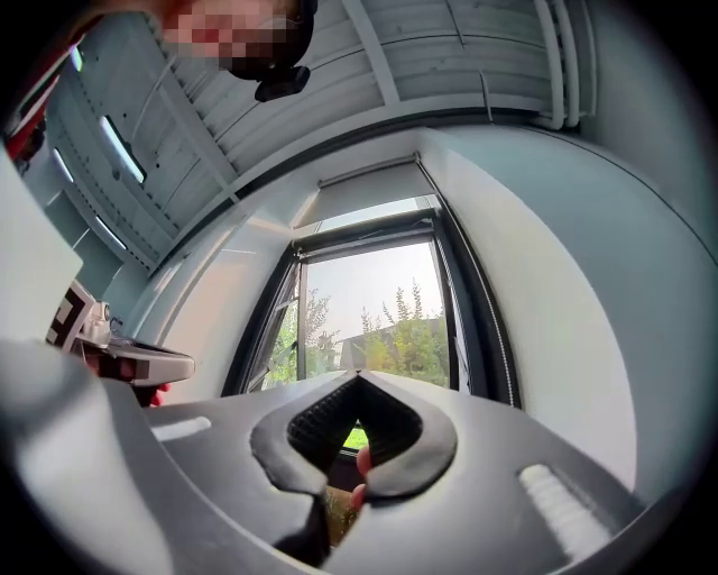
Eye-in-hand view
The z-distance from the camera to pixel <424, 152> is 775 millimeters.
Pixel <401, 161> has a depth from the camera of 992 millimeters.
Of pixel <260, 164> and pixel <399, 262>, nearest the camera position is pixel <399, 262>.
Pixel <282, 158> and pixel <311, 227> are 893 millimeters apart.
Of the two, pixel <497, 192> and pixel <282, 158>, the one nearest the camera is pixel <497, 192>.
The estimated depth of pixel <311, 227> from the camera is 881 millimeters.
